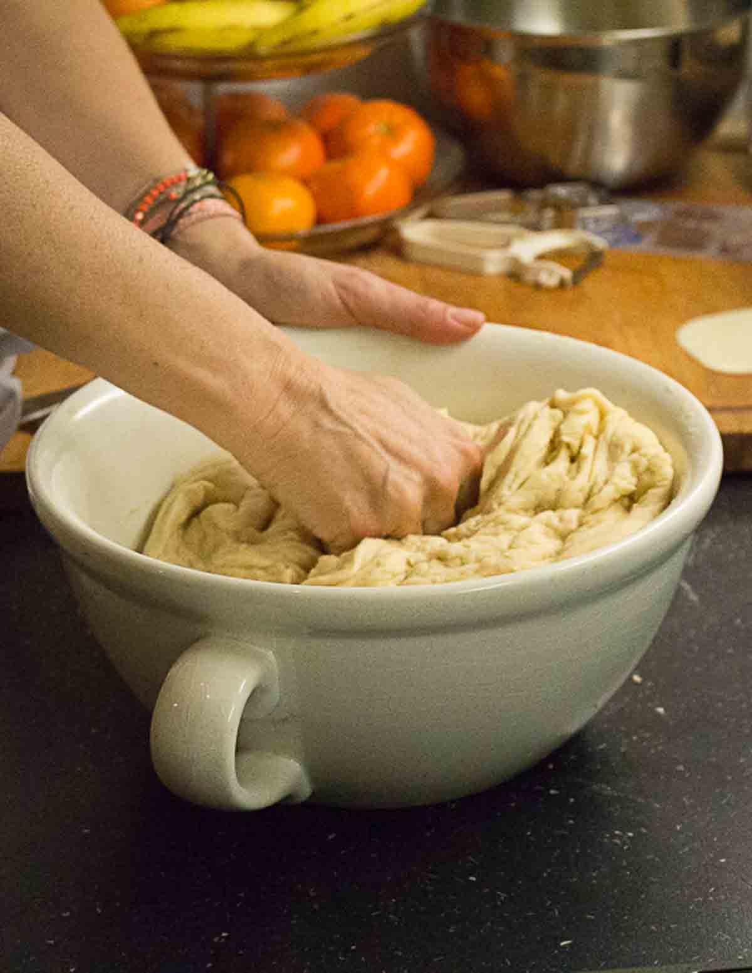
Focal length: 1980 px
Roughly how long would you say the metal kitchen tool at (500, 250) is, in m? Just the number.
0.14
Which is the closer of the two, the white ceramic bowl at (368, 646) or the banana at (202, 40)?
white ceramic bowl
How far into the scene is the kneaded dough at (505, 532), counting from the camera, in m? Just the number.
0.94
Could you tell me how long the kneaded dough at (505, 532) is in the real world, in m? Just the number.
0.26
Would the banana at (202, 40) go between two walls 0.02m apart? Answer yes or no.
No.
